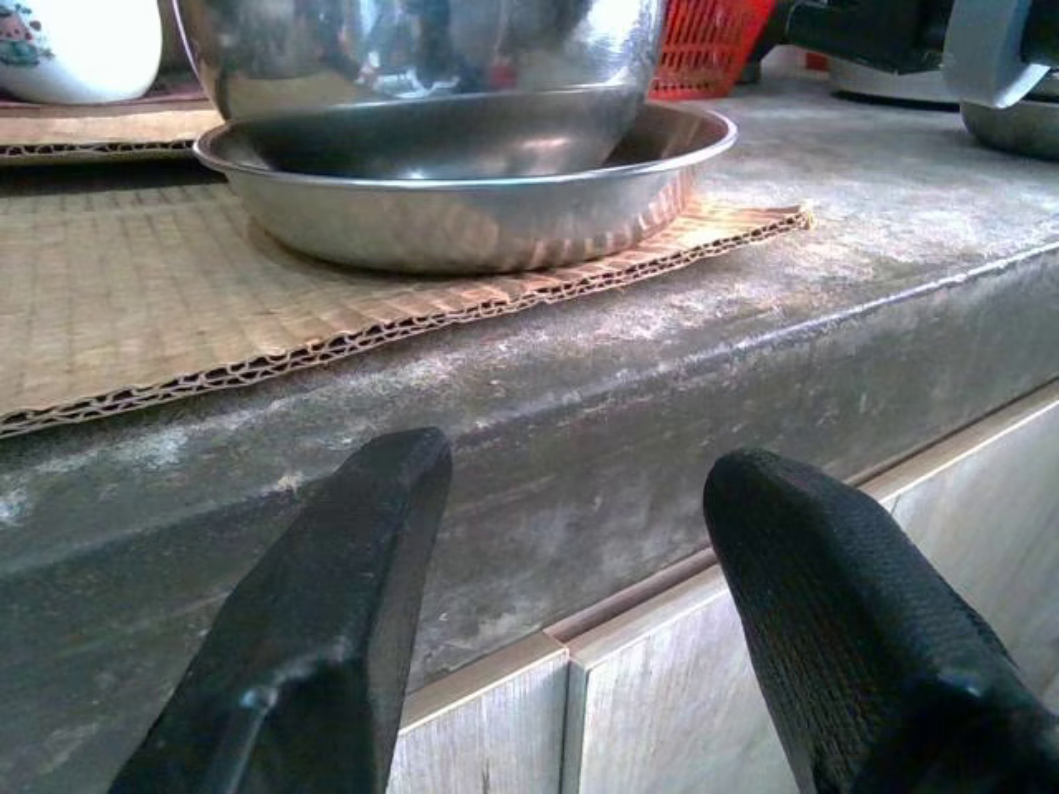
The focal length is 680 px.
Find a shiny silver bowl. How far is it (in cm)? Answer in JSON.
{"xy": [366, 219], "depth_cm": 16.1}
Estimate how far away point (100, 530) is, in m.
0.109
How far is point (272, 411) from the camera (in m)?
0.136
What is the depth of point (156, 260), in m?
0.195
